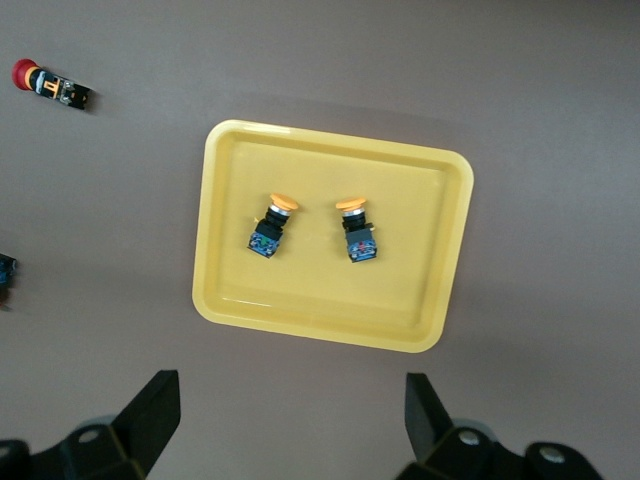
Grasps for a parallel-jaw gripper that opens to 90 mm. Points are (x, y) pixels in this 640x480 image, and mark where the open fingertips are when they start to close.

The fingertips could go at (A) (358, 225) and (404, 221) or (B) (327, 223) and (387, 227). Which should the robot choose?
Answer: B

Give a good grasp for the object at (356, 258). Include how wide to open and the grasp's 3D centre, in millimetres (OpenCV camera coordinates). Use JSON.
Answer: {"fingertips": [[336, 233], [380, 223]], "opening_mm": 58, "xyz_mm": [47, -17, 506]}

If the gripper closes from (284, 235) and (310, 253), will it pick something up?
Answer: No

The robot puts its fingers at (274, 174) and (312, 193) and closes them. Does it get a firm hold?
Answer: No

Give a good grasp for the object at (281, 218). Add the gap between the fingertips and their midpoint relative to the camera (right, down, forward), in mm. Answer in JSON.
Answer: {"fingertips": [[255, 214], [292, 233]], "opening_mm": 55, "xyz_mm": [-64, -23, 509]}

